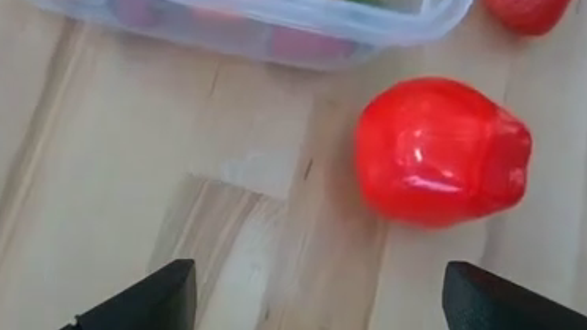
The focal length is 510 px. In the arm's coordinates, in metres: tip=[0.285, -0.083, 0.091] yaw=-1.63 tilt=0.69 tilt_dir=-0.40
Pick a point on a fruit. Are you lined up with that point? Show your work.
Fruit: pixel (441, 141)
Going straight down, the gripper lands at: (241, 311)
Error right in the picture ≈ 0.056 m
Error up in the picture ≈ 0.052 m
Picture right, in the arm's axes = (cos(yaw), sin(yaw)) = (cos(-1.63), sin(-1.63)) = (-0.059, -0.998)
Picture up, in the arm's axes = (-sin(yaw), cos(yaw)) = (0.998, -0.059)
Move = error right * picture right + error up * picture up = 0.056 * (-0.059, -0.998) + 0.052 * (0.998, -0.059) = (0.049, -0.059) m
New position = tip + move = (0.285, -0.083) + (0.049, -0.059) = (0.334, -0.142) m
Length of the move = sqrt(0.049^2 + (-0.059)^2) = 0.077 m
Lined up (within 0.02 m)? 0.077 >= 0.02, so no
